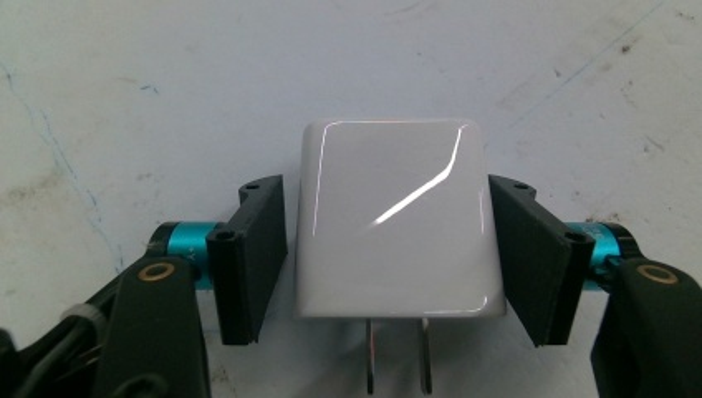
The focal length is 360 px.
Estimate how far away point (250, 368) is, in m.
0.096
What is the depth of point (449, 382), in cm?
9.5
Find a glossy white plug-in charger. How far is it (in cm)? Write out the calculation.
Position in the image: (398, 261)
Edges: (298, 218), (492, 218)
Apparent size = 492 - 298 = 194 px
Physical size: about 4.1 cm
Distance from the camera = focal length * physical size / apparent size = 360 * 4.1 / 194 = 7.6 cm
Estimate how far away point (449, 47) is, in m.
0.135
